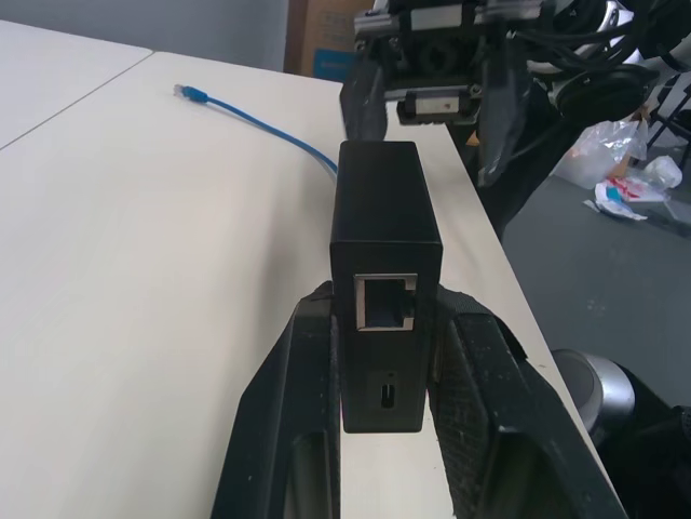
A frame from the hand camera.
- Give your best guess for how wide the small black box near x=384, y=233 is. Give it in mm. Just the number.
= 19
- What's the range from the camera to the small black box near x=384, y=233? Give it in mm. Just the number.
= 80
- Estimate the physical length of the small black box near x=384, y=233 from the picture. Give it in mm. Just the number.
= 71
